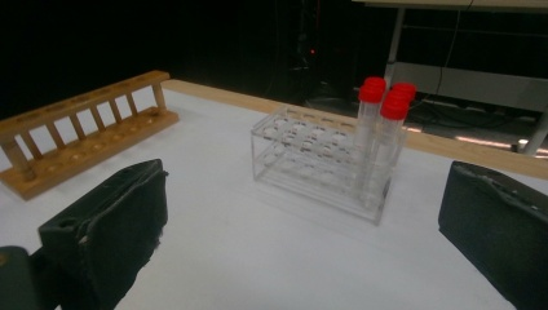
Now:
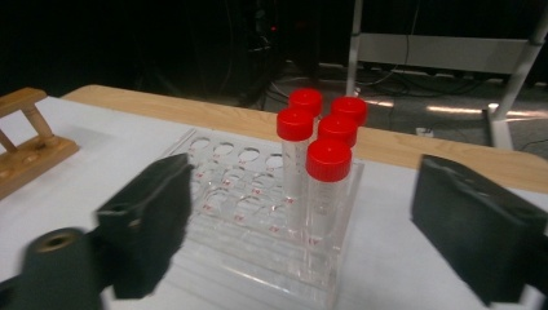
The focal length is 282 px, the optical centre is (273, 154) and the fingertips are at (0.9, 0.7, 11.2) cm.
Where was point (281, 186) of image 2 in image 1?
[343, 149]
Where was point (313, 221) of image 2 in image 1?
[378, 151]
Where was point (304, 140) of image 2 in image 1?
[376, 103]
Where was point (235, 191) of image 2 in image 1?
[312, 150]
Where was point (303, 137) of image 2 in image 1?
[375, 101]
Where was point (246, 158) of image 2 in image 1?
[316, 132]
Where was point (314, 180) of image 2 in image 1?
[383, 118]
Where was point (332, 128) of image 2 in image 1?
[396, 95]
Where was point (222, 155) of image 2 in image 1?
[299, 129]
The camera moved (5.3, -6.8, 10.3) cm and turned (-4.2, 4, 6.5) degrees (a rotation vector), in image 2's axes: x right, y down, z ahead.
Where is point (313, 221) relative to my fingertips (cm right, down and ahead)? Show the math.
Same point in image 1: (378, 151)
Lens distortion: small
With the camera's turn undone = (378, 151) rotated by (4.2, -4, -6.5) degrees = (354, 120)
Disparity in y = 120 - 221 = -101 px
Pixels from centre = 120 - 154 = -34 px
Depth = (focal length * move down - pixels from centre * move ahead) / disparity = (282 * (-6.8) - (-34) * 10.3) / (-101) = (-1917.6 - (-350.2)) / (-101) = -1567.4 / (-101) = 15.5 cm
Right of the camera = (x - centre x) * depth / focal length = (313 - 273) * 15.5 / 282 = 2.2 cm
Down from the camera = (y - centre y) * depth / focal length = (221 - 154) * 15.5 / 282 = 3.7 cm
From the fingertips = (right, down, depth) - fingertips = (2.2, 3.7, 15.5) - (0.9, 0.7, 11.2) = (1.3, 3.0, 4.3) cm
Between the fingers? no
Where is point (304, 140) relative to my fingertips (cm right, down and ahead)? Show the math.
Same point in image 1: (376, 103)
Lens distortion: small
With the camera's turn undone = (376, 103) rotated by (4.2, -4, -6.5) degrees = (348, 72)
Disparity in y = 72 - 140 = -68 px
Pixels from centre = 72 - 154 = -82 px
Depth = (focal length * move down - pixels from centre * move ahead) / disparity = (282 * (-6.8) - (-82) * 10.3) / (-68) = (-1917.6 - (-844.6)) / (-68) = -1073 / (-68) = 15.8 cm
Right of the camera = (x - centre x) * depth / focal length = (304 - 273) * 15.8 / 282 = 1.7 cm
Down from the camera = (y - centre y) * depth / focal length = (140 - 154) * 15.8 / 282 = -0.8 cm
From the fingertips = (right, down, depth) - fingertips = (1.7, -0.8, 15.8) - (0.9, 0.7, 11.2) = (0.8, -1.5, 4.6) cm
Between the fingers? no
